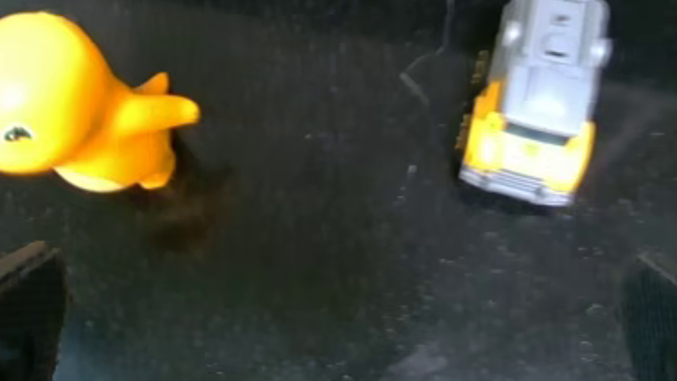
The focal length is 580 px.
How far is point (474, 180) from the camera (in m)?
0.310
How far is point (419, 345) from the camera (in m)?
0.297
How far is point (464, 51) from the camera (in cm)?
36.7
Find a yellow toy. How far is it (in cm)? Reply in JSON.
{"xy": [45, 114], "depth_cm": 23.4}
